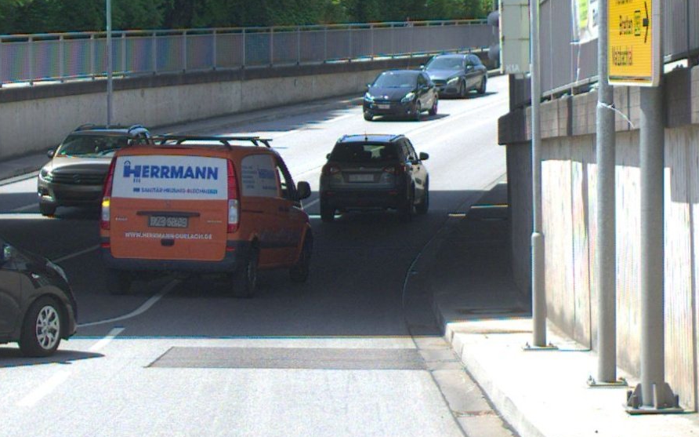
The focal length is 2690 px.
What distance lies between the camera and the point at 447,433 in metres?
17.9

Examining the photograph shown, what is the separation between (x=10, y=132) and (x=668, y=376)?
156 ft

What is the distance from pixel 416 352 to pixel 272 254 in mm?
8553

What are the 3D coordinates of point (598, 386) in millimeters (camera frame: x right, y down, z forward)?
(1829, 1224, 19751)

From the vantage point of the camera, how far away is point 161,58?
77535 millimetres

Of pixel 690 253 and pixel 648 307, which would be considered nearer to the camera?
pixel 690 253

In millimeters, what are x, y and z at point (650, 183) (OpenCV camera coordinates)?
(2269, -264, 20223)

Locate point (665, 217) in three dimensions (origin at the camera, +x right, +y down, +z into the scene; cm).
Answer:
(230, -1, 1948)

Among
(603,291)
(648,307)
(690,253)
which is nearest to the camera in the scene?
(690,253)

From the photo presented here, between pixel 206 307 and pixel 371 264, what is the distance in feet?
28.8

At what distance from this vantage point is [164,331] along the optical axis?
27.7m

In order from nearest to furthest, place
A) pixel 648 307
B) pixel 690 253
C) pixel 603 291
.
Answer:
pixel 690 253 → pixel 648 307 → pixel 603 291

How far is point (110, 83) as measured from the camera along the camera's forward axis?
73.3 m

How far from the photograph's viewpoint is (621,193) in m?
22.2

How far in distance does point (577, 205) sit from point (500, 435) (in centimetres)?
845

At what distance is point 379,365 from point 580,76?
14.7ft

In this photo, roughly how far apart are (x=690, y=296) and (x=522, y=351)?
16.2ft

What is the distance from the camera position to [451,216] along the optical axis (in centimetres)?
5075

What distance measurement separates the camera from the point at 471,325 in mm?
27081

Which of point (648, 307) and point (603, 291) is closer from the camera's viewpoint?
point (648, 307)

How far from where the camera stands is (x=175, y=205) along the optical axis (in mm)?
32780

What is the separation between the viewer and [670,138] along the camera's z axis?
19.4 meters
